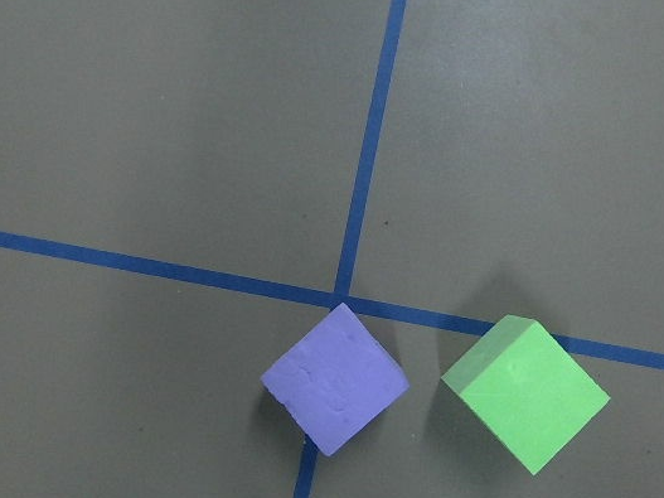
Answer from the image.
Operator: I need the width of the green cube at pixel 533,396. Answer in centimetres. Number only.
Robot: 7.6
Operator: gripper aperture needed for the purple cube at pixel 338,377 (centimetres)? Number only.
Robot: 6.1
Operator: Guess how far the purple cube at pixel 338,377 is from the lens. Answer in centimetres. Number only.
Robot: 32.0
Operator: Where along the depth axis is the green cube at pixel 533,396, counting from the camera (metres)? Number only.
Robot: 0.319
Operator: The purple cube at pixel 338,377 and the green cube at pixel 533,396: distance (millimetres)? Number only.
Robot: 108
